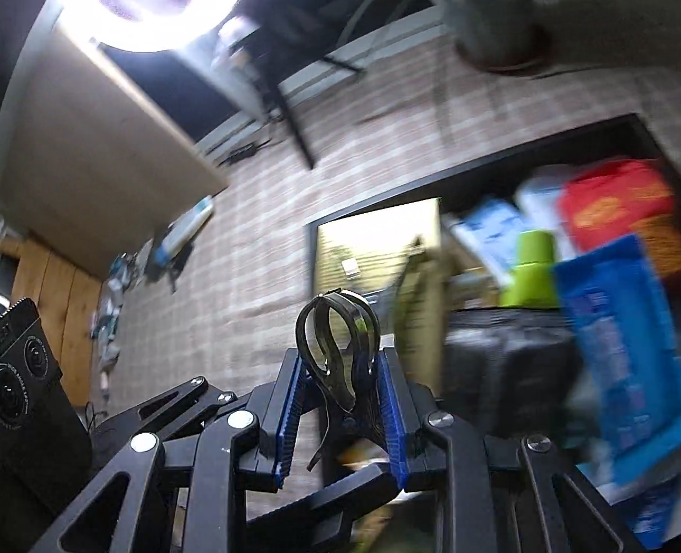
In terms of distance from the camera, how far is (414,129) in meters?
0.33

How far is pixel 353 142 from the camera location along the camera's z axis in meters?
0.37

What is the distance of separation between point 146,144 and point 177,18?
21.6 centimetres

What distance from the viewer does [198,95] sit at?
472 millimetres

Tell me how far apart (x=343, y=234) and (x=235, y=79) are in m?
0.38

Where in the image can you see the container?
[310, 246]

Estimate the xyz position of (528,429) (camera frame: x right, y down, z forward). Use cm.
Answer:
(9.3, 7.6, 12.9)

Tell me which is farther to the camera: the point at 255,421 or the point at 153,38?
the point at 153,38

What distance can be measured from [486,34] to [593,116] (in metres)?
0.14

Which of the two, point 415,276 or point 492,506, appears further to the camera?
point 415,276

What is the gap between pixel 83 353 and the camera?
637 millimetres

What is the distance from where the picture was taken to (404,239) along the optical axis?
20.5 cm

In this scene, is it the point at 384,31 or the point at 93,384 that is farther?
the point at 93,384

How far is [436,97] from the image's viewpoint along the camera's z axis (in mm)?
326

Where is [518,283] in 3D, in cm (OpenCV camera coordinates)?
(9.7, 0.4, 15.9)

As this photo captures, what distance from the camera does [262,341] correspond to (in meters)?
0.34

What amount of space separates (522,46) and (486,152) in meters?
0.15

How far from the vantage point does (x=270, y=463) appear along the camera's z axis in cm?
6.3
